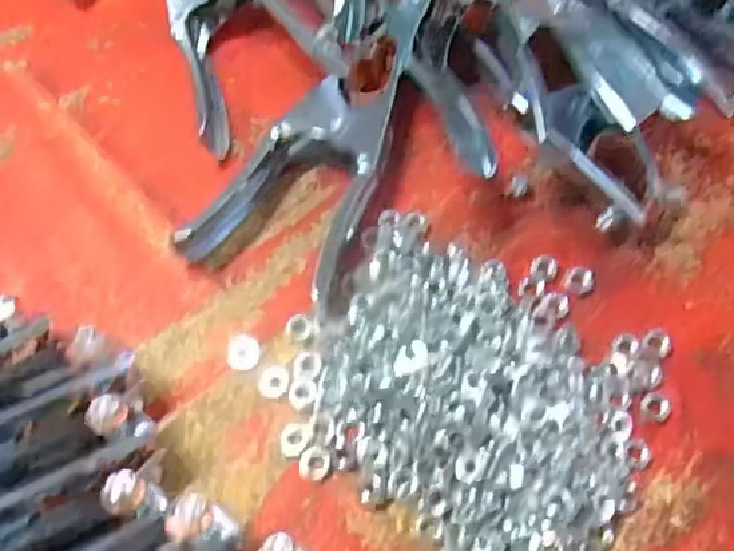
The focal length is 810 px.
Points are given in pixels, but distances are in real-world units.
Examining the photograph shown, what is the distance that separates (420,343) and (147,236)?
0.15 metres

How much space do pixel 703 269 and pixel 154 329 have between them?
0.26 metres

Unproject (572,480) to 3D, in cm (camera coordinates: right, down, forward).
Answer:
(8.3, 8.3, 32.8)

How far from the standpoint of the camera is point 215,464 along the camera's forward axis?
0.36 meters

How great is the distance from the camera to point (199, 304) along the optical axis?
1.273ft

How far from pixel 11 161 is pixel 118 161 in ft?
0.18

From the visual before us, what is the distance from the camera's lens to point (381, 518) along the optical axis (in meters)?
0.34

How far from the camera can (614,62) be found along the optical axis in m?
0.36

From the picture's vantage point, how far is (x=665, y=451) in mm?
349

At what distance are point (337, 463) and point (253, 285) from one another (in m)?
0.10

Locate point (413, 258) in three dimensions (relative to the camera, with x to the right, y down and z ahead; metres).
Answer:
(0.022, -0.008, 0.382)

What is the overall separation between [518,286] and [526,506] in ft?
0.34

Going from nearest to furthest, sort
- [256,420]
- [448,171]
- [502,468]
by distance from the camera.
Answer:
[502,468] → [256,420] → [448,171]

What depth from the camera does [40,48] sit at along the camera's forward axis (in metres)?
0.45

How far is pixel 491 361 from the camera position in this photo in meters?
0.34

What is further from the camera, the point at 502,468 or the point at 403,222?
the point at 403,222

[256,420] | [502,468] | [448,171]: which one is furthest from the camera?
[448,171]

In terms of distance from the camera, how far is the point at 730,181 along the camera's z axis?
40.2 centimetres

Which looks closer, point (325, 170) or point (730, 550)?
point (730, 550)

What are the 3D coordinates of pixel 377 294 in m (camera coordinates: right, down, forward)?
(0.005, 0.009, 0.375)

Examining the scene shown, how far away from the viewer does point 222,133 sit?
425 millimetres

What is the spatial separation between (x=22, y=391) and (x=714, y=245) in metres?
0.32
